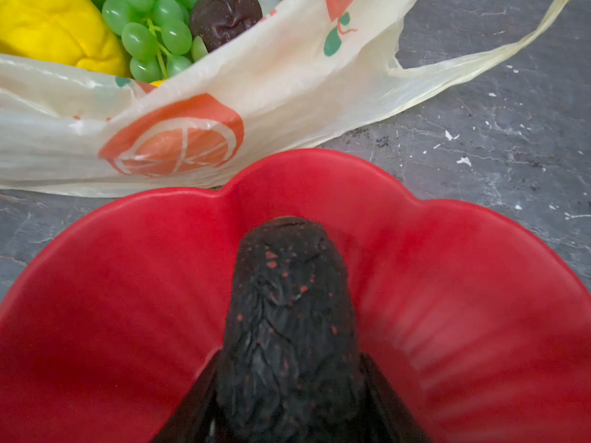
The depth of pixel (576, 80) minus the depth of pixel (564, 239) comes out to 0.079 metres.
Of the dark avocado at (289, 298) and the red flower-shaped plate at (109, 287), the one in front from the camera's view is the dark avocado.
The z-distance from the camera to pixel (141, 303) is 0.107 metres.
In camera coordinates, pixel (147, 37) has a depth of 0.155 metres.
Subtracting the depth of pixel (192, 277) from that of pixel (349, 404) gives -0.053 metres.
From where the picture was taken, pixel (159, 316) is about 0.112 metres away.
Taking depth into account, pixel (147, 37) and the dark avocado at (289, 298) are 0.180 metres apart.
